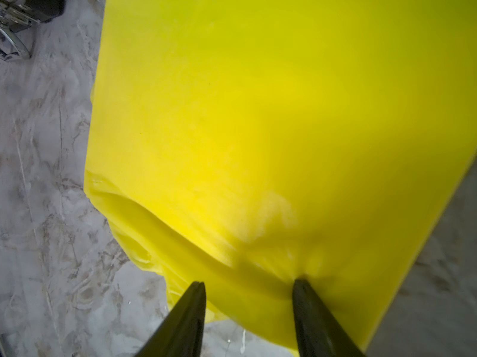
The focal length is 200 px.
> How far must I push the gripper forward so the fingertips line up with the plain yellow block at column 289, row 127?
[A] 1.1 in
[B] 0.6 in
[A]
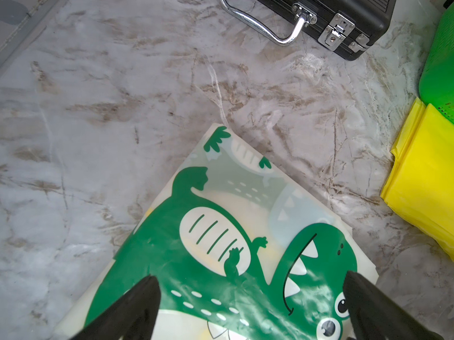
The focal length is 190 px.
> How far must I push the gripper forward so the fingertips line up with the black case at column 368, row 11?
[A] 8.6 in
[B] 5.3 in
[A]
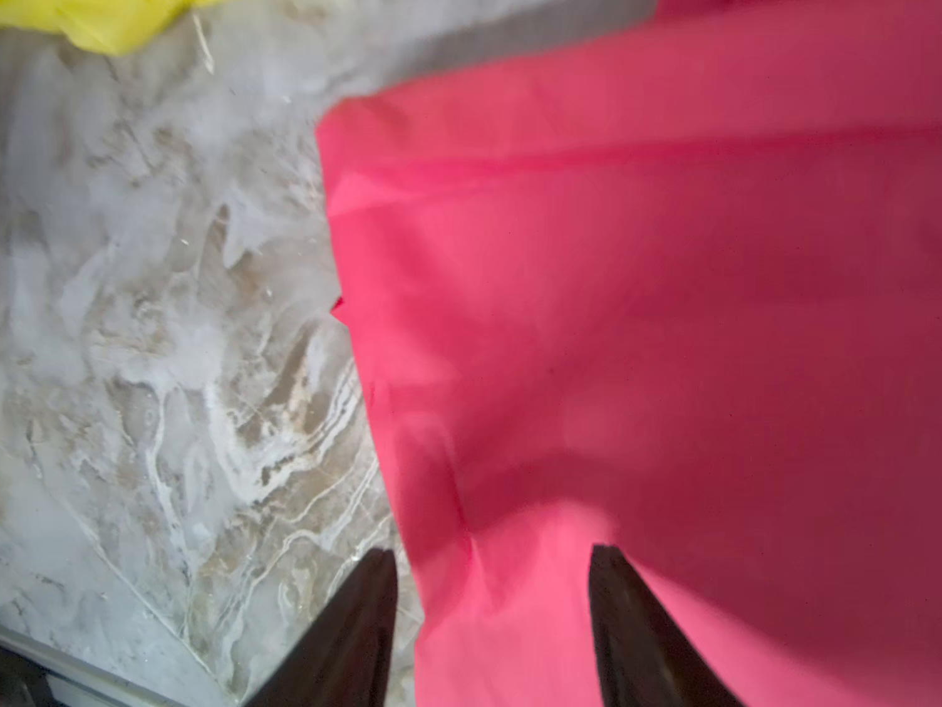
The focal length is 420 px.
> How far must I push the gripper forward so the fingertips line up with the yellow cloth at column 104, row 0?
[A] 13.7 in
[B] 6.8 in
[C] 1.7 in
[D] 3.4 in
[D]
